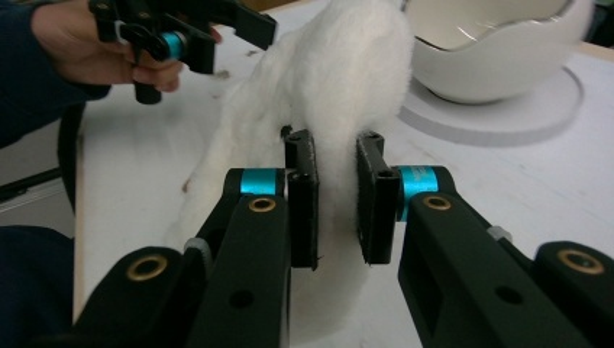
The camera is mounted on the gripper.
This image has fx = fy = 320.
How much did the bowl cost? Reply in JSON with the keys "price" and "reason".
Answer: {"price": null, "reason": "I can't tell what the bowl cost from a photo."}
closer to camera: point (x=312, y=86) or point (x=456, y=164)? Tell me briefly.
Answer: Going with point (x=312, y=86).
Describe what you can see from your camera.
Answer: My black gripper, with bright blue bands on its fingers, is closed around or lined up with something white and fluffy. Behind it is a white table with a pale, wavy-rimmed bowl at the upper right. At the upper left, a person's hand is holding another black device with a blue band.
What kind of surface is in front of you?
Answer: It's a white tabletop with a few small brownish marks on it.
